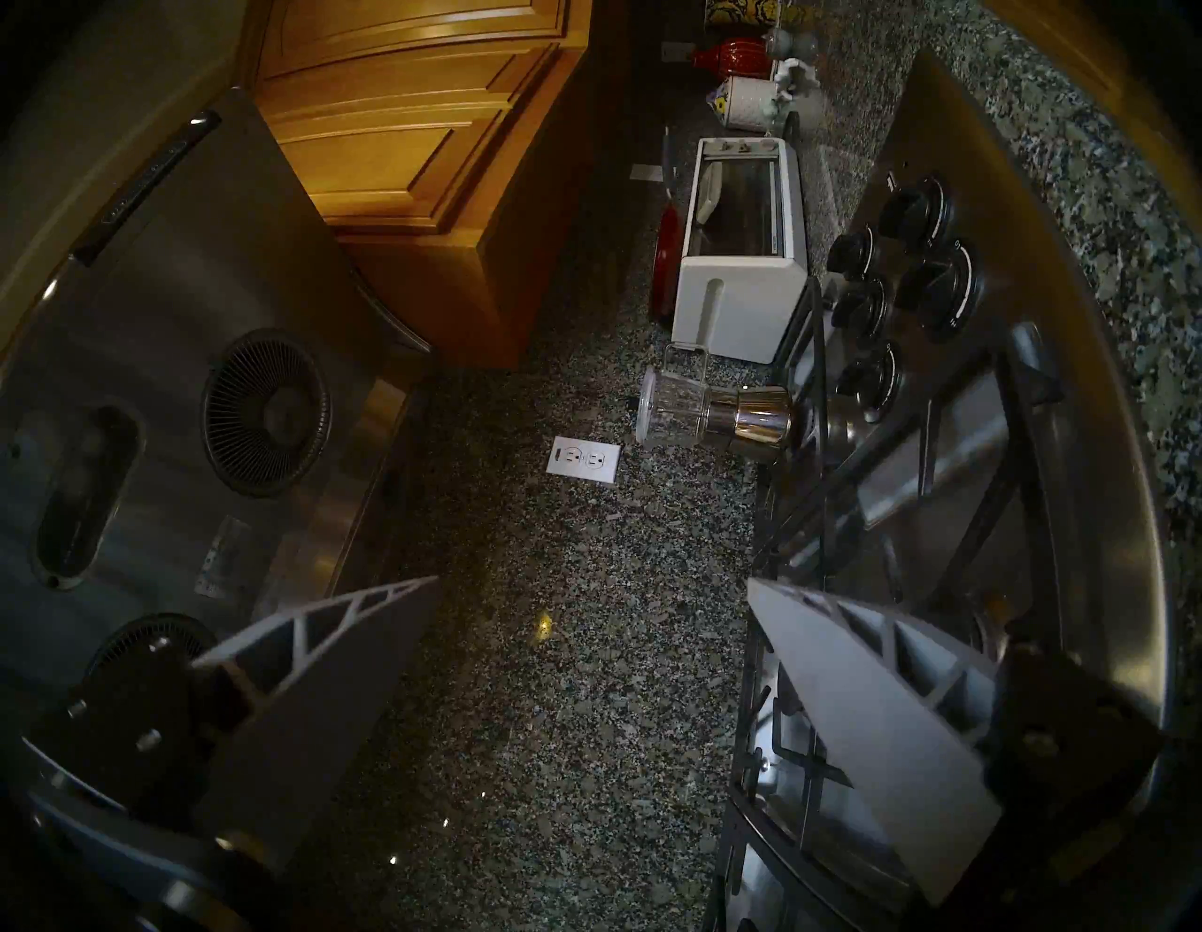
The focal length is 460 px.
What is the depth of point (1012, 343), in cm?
17.6
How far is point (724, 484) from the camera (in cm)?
72.3
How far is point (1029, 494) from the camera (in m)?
0.158
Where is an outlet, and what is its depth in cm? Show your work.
Location: (574, 457)
Opposite edges: (551, 453), (616, 465)
Span in the image = √((616 − 551)² + (465 − 453)²) = 66 px
True span ≈ 11.1 cm
Distance = focal length × true span ÷ span in the image = 460 × 11.1 ÷ 66 = 77.4 cm
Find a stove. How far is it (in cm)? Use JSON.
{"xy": [961, 483], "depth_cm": 21.2}
